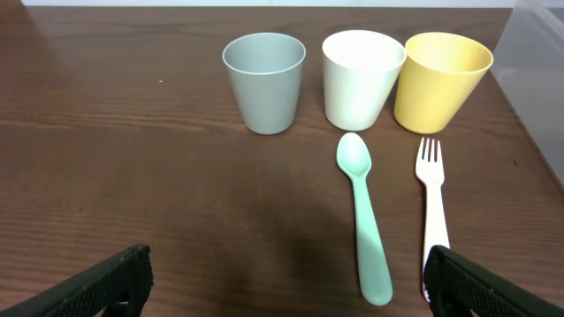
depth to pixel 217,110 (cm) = 34
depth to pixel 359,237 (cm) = 23
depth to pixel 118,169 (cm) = 29
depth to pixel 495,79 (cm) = 37
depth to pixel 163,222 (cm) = 25
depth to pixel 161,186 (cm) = 27
